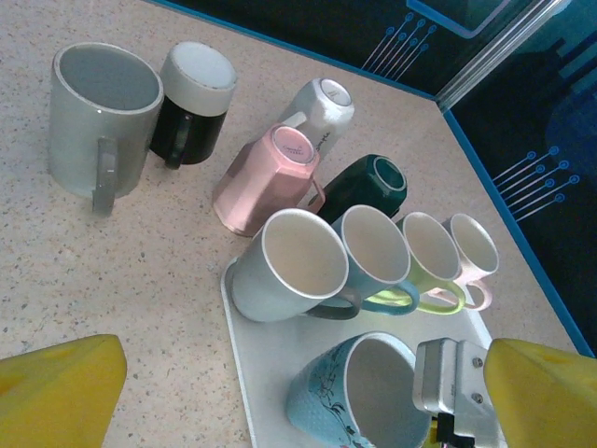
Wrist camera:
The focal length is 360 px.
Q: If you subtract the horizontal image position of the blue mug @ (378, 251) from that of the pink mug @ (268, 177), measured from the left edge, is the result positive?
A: no
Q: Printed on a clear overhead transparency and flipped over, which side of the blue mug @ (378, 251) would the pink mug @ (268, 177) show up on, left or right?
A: right
